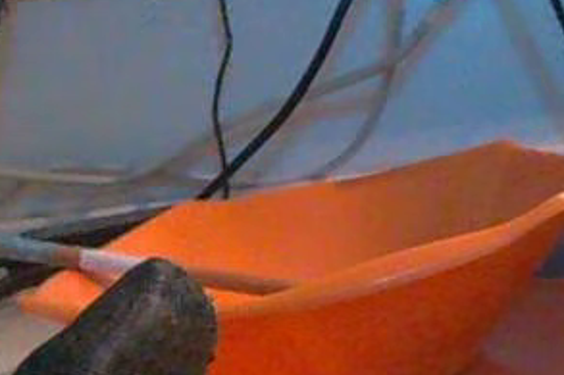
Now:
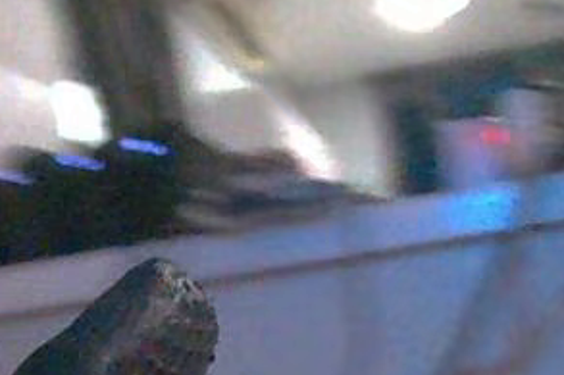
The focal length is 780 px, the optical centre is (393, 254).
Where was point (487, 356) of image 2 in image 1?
[361, 73]
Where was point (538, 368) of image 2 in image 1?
[413, 87]
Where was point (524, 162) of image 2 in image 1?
out of view
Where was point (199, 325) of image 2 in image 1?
on the gripper
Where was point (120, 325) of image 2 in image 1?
on the gripper
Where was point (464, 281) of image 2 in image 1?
out of view
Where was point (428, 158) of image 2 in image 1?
out of view
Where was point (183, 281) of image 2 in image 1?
on the gripper
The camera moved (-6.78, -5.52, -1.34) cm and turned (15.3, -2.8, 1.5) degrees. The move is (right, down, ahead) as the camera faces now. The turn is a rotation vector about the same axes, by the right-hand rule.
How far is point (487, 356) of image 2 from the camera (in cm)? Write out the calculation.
Same point in image 1: (361, 73)
Lens distortion: small
Corrected for the turn = (361, 73) rotated by (-15.3, 2.8, -1.5) degrees = (398, 285)
Disparity in x = 398 - 487 = -89 px
Pixels from centre = 398 - 393 = 5 px
Depth = (focal length * move right - pixels from centre * move ahead) / disparity = (780 * (-6.78) - 5 * (-1.34)) / (-89) = (-5288.4 - (-6.7)) / (-89) = -5281.7 / (-89) = 59.3 cm
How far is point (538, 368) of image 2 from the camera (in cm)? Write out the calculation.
Same point in image 1: (413, 87)
Lens distortion: small
Corrected for the turn = (413, 87) rotated by (-15.3, 2.8, -1.5) degrees = (449, 297)
Disparity in x = 449 - 538 = -89 px
Pixels from centre = 449 - 393 = 56 px
Depth = (focal length * move right - pixels from centre * move ahead) / disparity = (780 * (-6.78) - 56 * (-1.34)) / (-89) = (-5288.4 - (-75.04)) / (-89) = -5213.36 / (-89) = 58.6 cm
